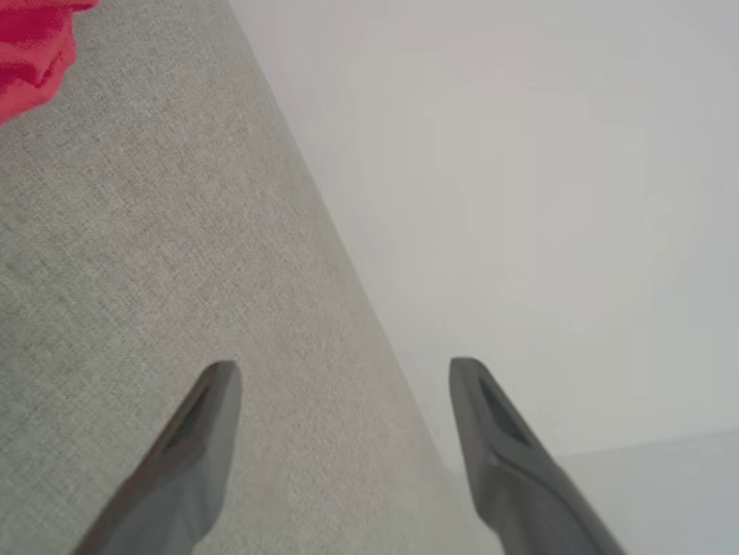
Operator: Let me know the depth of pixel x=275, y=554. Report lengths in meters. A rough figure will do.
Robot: approx. 0.22m
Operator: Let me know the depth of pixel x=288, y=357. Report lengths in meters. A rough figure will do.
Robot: approx. 0.27m
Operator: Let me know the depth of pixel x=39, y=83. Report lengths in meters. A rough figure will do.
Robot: approx. 0.16m
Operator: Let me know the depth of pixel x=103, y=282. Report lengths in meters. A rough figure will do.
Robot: approx. 0.18m
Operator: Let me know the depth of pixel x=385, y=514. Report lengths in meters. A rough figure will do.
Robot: approx. 0.33m
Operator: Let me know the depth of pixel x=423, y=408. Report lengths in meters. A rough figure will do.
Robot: approx. 0.48m
